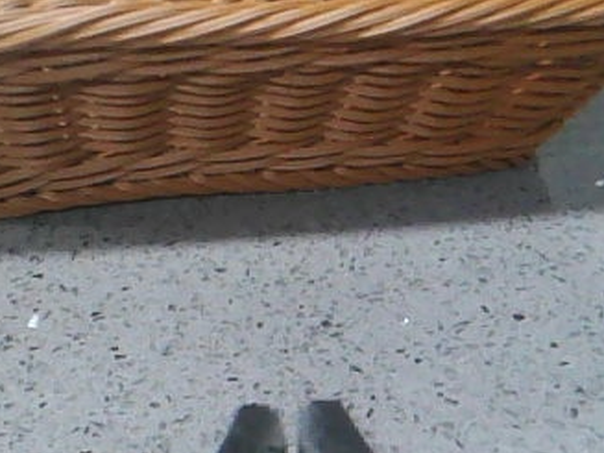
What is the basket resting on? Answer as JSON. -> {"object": "basket", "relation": "on", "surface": "grey speckled surface"}
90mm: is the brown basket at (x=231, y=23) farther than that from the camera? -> yes
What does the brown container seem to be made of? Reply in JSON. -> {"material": "woven wicker"}
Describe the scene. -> A brown woven basket sits on a grey speckled surface, running across the top of the view and casting a shadow in front of it. The dark, blurry tips of a gripper show at the bottom edge. The surface between them is otherwise clear.
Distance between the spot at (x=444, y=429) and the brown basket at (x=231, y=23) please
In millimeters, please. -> 95mm
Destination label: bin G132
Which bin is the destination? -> The destination is bin G132.
